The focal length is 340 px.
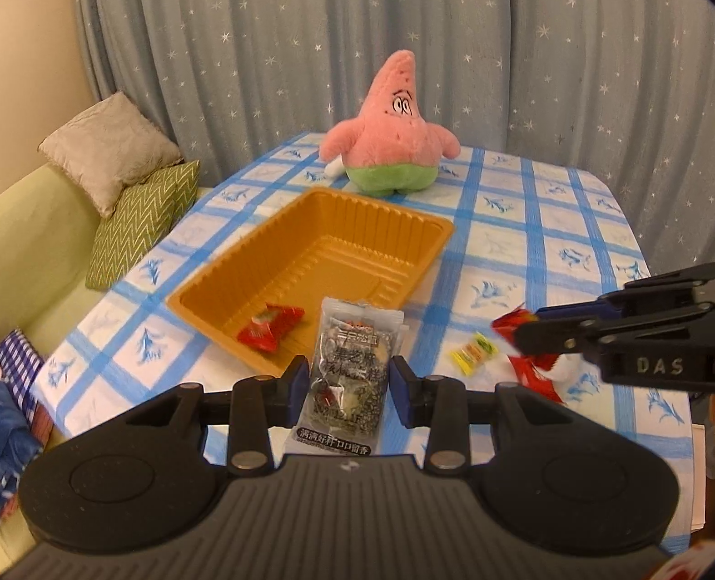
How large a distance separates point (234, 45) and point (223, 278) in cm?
81.5

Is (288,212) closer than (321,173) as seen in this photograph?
Yes

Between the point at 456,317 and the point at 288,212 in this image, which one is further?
the point at 288,212

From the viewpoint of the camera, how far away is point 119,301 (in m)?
0.406

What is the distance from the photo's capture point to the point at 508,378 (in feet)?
0.996

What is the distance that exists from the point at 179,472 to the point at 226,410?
0.036m

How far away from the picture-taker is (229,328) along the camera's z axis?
1.203 feet

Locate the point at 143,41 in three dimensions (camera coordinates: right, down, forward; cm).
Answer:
(-79.0, -92.1, 80.3)

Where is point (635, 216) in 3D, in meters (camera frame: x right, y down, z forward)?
(0.791, -0.201, 0.700)

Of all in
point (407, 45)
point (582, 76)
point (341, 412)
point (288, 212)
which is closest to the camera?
point (341, 412)

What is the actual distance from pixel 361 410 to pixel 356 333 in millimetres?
36

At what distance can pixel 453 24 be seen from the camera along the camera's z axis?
55.4cm

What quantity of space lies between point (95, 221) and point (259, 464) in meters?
1.281

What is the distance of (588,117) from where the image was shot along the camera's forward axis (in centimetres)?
58.5

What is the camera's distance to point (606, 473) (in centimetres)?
4.7

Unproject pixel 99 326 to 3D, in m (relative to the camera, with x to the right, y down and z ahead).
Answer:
(-0.361, 0.054, 0.373)

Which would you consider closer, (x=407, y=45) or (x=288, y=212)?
(x=288, y=212)

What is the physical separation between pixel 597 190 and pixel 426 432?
642 millimetres

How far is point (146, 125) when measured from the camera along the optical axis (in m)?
0.999

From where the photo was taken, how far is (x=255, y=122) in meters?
0.937

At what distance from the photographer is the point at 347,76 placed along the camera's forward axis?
0.747 m

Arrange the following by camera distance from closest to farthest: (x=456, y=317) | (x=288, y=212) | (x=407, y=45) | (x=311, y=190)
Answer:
(x=456, y=317)
(x=288, y=212)
(x=311, y=190)
(x=407, y=45)

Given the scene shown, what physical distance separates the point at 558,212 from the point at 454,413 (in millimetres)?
564
